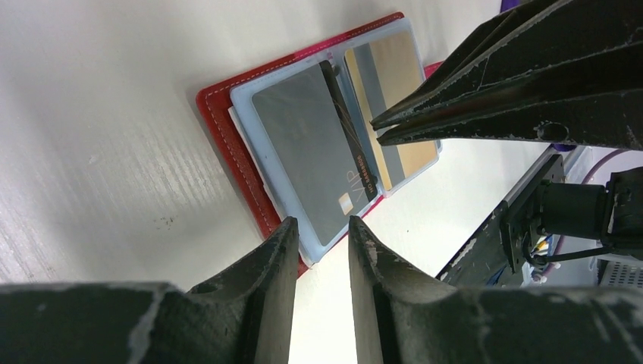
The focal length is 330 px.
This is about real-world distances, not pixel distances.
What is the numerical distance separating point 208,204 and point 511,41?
0.437ft

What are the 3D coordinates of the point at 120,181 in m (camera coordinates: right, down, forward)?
(-0.077, -0.001, 0.122)

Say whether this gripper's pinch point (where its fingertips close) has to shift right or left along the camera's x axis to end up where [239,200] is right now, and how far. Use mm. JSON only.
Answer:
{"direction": "left", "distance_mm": 39}

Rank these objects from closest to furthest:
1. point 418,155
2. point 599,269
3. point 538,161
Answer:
point 418,155 → point 538,161 → point 599,269

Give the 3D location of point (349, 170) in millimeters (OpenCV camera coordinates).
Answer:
(13, -7, 184)

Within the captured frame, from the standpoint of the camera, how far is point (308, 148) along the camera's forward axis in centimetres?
16.5

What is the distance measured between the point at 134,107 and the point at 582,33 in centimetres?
15.2

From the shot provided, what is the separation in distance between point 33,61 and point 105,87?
0.020m

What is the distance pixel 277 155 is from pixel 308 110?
29 mm

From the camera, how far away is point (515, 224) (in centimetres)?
35.4

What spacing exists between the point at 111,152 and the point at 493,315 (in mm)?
131

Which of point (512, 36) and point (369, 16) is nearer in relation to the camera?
point (512, 36)

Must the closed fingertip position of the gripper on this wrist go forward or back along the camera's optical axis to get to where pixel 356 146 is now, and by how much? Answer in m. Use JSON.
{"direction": "forward", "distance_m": 0.037}

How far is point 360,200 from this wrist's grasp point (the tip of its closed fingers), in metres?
0.047

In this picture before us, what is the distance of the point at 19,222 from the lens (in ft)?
0.341

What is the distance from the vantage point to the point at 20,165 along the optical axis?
4.07 inches

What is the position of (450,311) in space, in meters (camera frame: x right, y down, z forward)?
(0.014, 0.014, 0.037)

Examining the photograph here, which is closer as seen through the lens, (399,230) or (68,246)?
(68,246)

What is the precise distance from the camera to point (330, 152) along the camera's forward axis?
0.573 feet

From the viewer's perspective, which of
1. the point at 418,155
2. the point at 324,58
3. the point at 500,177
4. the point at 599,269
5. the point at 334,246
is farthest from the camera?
the point at 599,269

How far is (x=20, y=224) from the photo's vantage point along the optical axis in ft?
0.341

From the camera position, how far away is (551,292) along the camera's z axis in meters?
0.033

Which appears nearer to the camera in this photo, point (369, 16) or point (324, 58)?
point (324, 58)

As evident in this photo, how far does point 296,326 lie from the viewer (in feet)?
0.586

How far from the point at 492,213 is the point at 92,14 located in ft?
1.135

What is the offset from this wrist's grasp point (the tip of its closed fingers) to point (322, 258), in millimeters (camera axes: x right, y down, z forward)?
(0, 25, 39)

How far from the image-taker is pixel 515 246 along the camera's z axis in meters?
0.354
